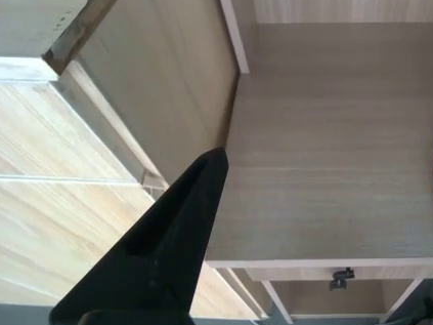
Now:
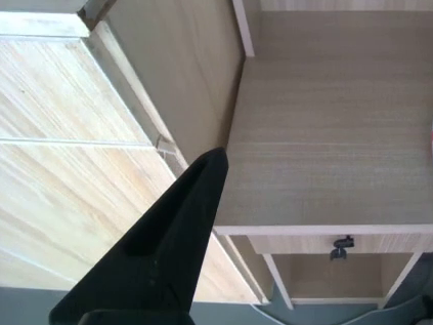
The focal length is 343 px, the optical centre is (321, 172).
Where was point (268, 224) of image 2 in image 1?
[263, 258]
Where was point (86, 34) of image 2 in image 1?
[54, 77]
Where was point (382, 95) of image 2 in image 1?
[383, 115]
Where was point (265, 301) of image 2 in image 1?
[264, 316]
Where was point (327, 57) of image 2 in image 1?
[325, 73]
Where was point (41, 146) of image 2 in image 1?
[18, 182]
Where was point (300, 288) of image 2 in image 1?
[299, 305]
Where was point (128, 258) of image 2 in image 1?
on the gripper
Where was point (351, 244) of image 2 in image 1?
[351, 275]
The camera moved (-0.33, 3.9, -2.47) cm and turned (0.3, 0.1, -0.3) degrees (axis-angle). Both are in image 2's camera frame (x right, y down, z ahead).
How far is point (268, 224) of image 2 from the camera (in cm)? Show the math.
In image 1: (263, 258)
Lens distortion: small
Corrected for the turn = (263, 258) rotated by (-0.3, -0.1, 0.3) degrees = (262, 260)
Shift in y = 260 - 224 = 36 px
Pixels from centre = 260 - 172 = 88 px
Depth = (focal length * move down - pixels from centre * move ahead) / shift = (343 * 3.9 - 88 * (-2.47)) / 36 = (1337.7 - (-217.36)) / 36 = 1555.06 / 36 = 43.2 cm
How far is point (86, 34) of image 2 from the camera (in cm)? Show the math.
In image 1: (54, 77)
Lens distortion: small
Corrected for the turn = (54, 77) rotated by (-0.3, -0.1, 0.3) degrees = (54, 77)
Shift in y = 77 - 34 = 43 px
Pixels from centre = 77 - 172 = -95 px
Depth = (focal length * move down - pixels from centre * move ahead) / shift = (343 * 3.9 - (-95) * (-2.47)) / 43 = (1337.7 - 234.65) / 43 = 1103.05 / 43 = 25.7 cm
